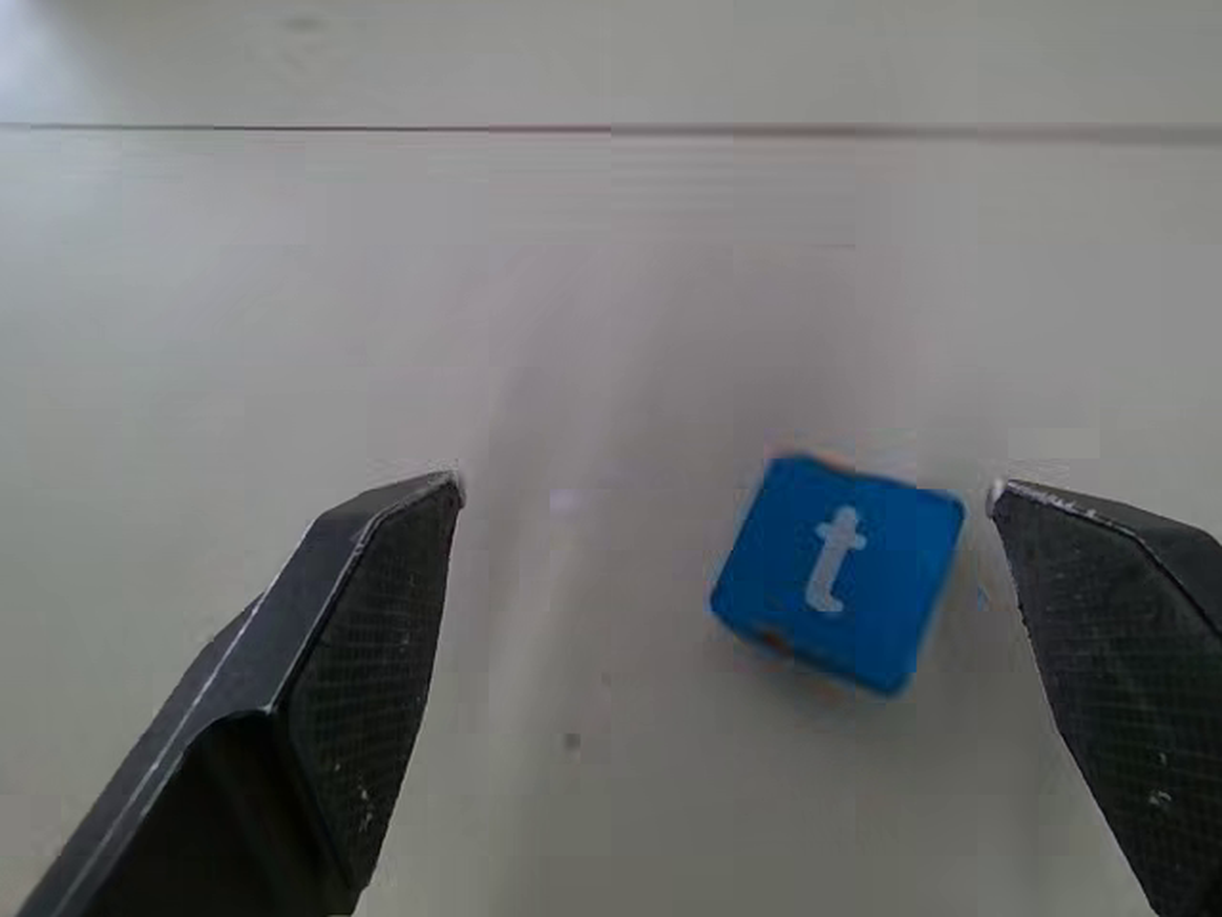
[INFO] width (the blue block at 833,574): 2.9 centimetres
